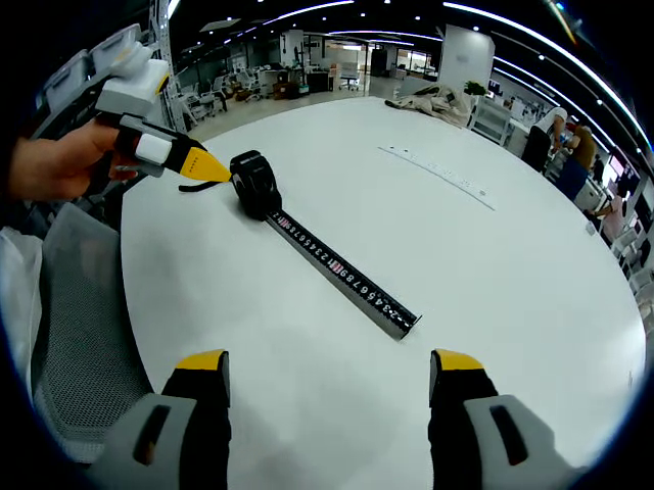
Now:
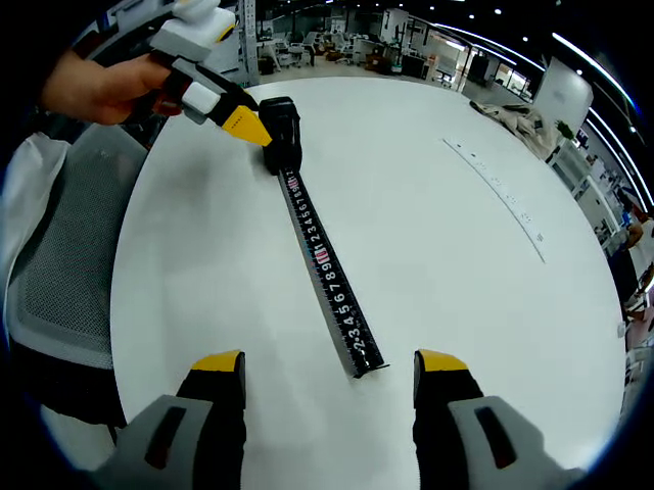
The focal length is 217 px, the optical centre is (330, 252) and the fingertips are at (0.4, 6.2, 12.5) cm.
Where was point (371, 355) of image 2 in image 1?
[405, 316]
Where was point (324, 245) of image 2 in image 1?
[334, 259]
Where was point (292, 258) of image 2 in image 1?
[314, 279]
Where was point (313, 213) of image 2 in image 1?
[313, 239]
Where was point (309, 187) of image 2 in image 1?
[296, 221]
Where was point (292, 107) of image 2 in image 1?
[263, 159]
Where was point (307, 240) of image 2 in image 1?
[319, 260]
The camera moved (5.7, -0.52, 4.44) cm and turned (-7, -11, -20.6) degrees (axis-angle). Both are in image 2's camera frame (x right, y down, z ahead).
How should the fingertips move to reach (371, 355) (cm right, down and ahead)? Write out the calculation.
Match in image 1: (405, 316)
Lens distortion: small
With the camera's turn undone = (405, 316) rotated by (7, 11, 20.6) degrees = (426, 323)
Disparity in x = 426 - 371 = 55 px
Pixels from centre = 426 - 330 = 96 px
Depth = (focal length * move right - pixels from centre * move ahead) / disparity = (217 * 5.7 - 96 * 4.44) / 55 = (1236.9 - 426.24) / 55 = 810.66 / 55 = 14.7 cm
Right of the camera: about 3.1 cm
Down from the camera: about 7.7 cm
From the fingertips = (right, down, depth) - fingertips = (3.1, 7.7, 14.7) - (0.4, 6.2, 12.5) = (2.7, 1.5, 2.2) cm
Is that point where the fingertips would close? no
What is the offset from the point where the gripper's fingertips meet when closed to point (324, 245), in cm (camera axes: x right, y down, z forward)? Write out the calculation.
Match in image 1: (334, 259)
Lens distortion: small
With the camera's turn undone = (334, 259) rotated by (7, 11, 20.6) degrees = (378, 241)
Disparity in x = 378 - 324 = 54 px
Pixels from centre = 378 - 330 = 48 px
Depth = (focal length * move right - pixels from centre * move ahead) / disparity = (217 * 5.7 - 48 * 4.44) / 54 = (1236.9 - 213.12) / 54 = 1023.78 / 54 = 19.0 cm
Right of the camera = (x - centre x) * depth / focal length = (324 - 330) * 19.0 / 217 = -0.5 cm
Down from the camera = (y - centre y) * depth / focal length = (245 - 252) * 19.0 / 217 = -0.6 cm
From the fingertips = (right, down, depth) - fingertips = (-0.5, -0.6, 19.0) - (0.4, 6.2, 12.5) = (-0.9, -6.8, 6.5) cm
Is that point where the fingertips would close? no
